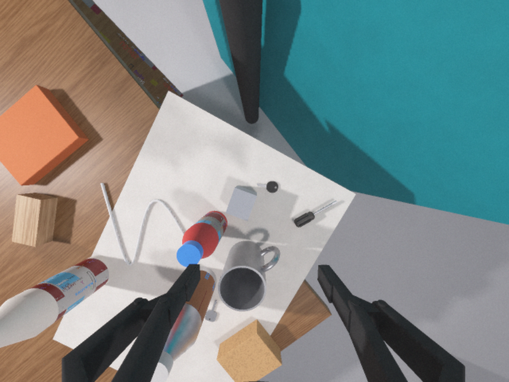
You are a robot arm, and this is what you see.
> In the direction the gripper is pointing, how far off is the bottle at (x=186, y=325)?
approximately 3.2in
> Compute the x-y correction (tool frame, no approach) needed to point the gripper at the key at (x=211, y=313).
left: 3.8in, down: 8.9in
> For this frame, decide whether the end effector is aligned with the bottle at (x=202, y=238) to within 1.6in.
no
> What translation of the gripper, in its own frame, lands the fingertips on the key at (x=270, y=186)?
right: 0.9in, up: 1.7in, forward: 8.8in
> how far left right up down to get on the mug
left: 1.1in, down: 5.4in
> Looking at the image, how far left or right of the fingertips is the block at (x=241, y=203)?
left: 1.2in
> To center the gripper's aim on the bottle at (x=186, y=325), which vertical direction in the camera picture?
down
